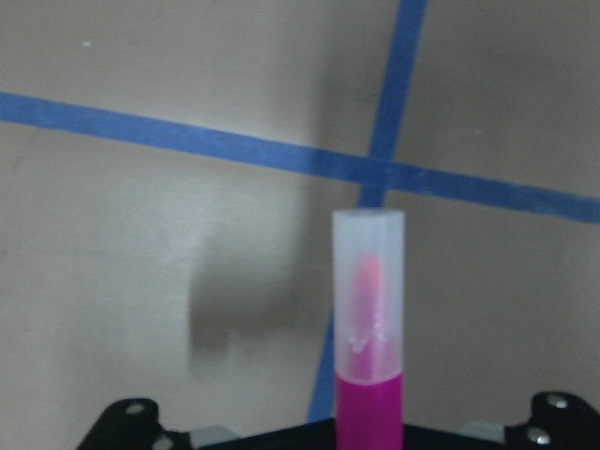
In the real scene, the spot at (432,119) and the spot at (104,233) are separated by 5.5 in, point to point.
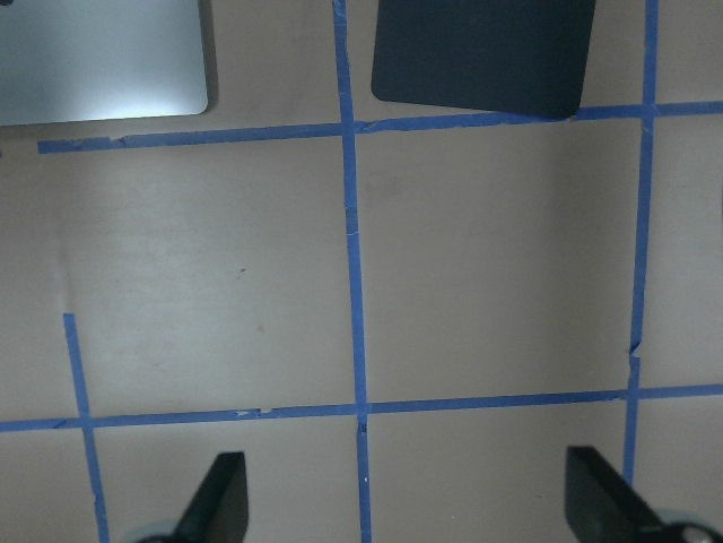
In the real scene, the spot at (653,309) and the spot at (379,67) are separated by 12.0 in, point to point.
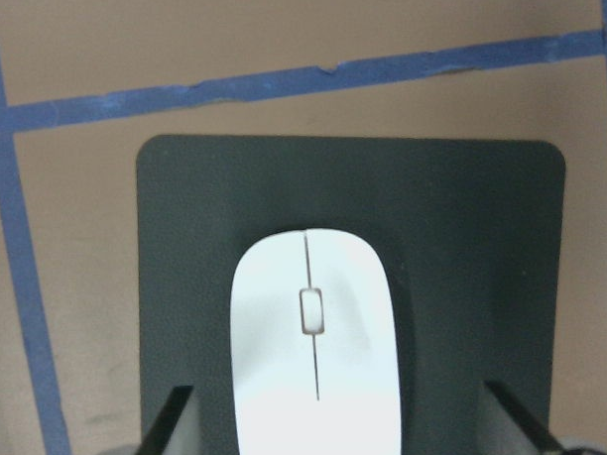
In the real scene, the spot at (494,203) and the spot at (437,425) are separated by 3.6 in, point to point.
